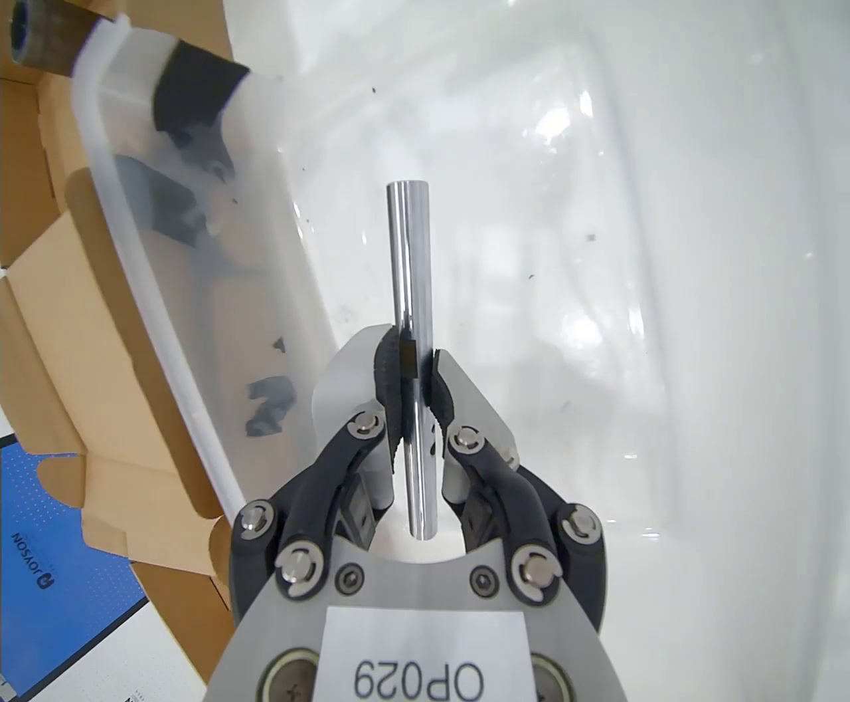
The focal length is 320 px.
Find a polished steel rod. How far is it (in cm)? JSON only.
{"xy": [406, 196], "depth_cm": 10.6}
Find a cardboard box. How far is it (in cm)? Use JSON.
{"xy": [84, 386], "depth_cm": 27.1}
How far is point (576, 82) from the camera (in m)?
0.128
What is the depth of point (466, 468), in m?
0.085
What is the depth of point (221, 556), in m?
0.170
